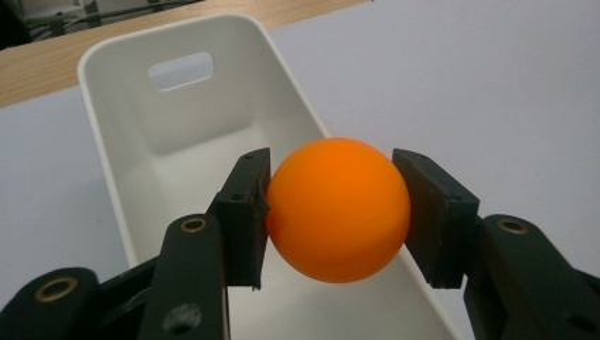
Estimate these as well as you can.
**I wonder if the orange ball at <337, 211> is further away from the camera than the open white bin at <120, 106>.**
no

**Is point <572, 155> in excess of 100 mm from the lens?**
yes

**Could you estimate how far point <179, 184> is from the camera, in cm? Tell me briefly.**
The camera sees point <179, 184> at a depth of 22.9 cm.

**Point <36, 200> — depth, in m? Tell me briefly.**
The depth of point <36, 200> is 0.224 m.

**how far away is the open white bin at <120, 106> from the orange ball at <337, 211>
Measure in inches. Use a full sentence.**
Going straight from the orange ball at <337, 211> to the open white bin at <120, 106> covers 6.6 in.

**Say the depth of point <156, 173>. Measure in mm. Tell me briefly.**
The z-distance from the camera to point <156, 173> is 227 mm.

